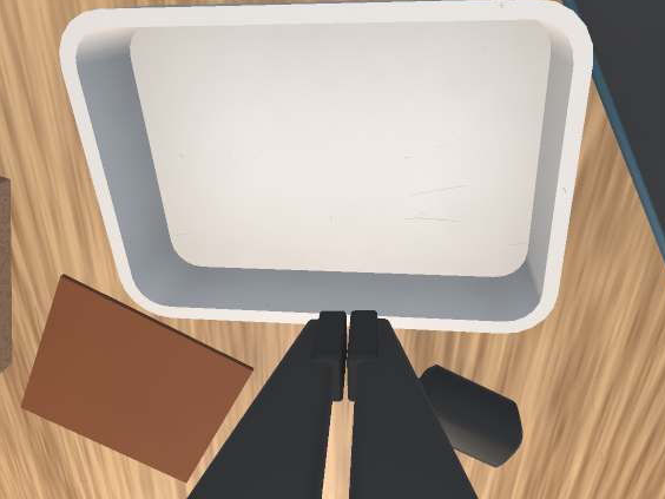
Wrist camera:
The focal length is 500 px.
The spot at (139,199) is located 114 mm from the end effector's fingertips.
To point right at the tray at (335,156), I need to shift 9 mm to the left and 22 mm up.
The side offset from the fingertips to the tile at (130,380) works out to 116 mm to the left.
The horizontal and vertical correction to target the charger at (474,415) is 47 mm to the right and 83 mm down.
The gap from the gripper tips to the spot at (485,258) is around 97 mm.
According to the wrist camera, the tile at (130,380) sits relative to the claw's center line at 97 mm down.
